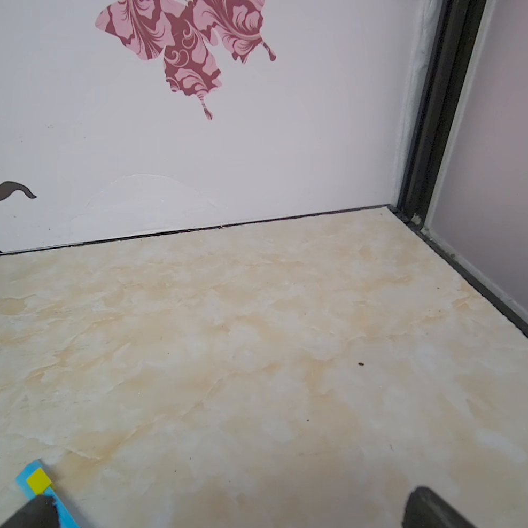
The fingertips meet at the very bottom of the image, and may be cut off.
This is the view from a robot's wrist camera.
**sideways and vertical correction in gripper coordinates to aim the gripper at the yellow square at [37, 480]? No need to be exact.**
left by 11 cm, down by 9 cm

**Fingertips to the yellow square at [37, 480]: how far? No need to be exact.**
around 17 cm

